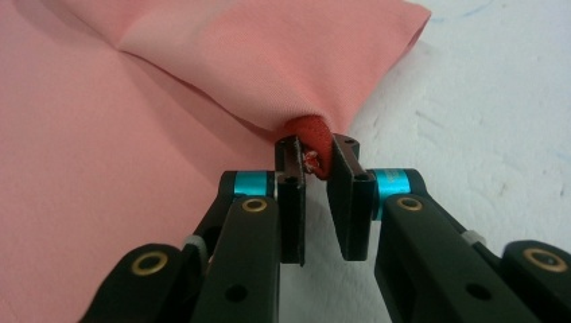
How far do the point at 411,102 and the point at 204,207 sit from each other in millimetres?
105

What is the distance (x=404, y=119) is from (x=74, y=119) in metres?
0.165

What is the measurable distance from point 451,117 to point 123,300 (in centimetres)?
13.7

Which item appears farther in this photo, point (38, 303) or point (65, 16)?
point (65, 16)

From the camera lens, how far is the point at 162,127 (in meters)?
0.142

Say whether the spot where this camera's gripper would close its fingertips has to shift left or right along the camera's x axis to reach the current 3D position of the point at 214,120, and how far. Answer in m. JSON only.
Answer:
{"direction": "left", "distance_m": 0.043}

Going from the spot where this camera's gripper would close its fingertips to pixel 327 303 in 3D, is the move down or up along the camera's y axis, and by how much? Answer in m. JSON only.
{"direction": "down", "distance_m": 0.041}

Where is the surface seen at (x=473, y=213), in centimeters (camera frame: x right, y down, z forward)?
(6.9, 1.9, 10.7)

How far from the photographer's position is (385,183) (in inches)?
3.17

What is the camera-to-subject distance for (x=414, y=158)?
4.78 inches

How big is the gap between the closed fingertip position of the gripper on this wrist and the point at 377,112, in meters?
0.050

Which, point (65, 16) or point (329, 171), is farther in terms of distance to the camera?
point (65, 16)

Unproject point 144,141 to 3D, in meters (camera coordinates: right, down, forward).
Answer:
(-0.066, -0.009, 0.138)

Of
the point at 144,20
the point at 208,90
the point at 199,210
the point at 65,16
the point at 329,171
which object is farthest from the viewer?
the point at 65,16

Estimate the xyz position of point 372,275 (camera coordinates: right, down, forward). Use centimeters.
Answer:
(3.0, 3.9, 9.9)

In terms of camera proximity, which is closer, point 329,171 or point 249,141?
point 329,171

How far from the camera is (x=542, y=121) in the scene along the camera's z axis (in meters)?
0.124

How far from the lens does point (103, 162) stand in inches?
5.26

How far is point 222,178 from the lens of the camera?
87 millimetres

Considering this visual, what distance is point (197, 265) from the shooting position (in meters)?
0.063

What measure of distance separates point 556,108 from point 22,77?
11.11 inches

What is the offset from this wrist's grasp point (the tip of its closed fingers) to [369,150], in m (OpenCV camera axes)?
(0.027, -0.011, 0.013)

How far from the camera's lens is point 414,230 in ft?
0.204

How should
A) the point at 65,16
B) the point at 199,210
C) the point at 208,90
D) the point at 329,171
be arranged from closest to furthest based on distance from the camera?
the point at 329,171 < the point at 199,210 < the point at 208,90 < the point at 65,16

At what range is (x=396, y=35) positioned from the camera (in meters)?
0.142

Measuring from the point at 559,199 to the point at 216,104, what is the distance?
14.7cm

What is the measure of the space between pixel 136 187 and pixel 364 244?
0.317 ft
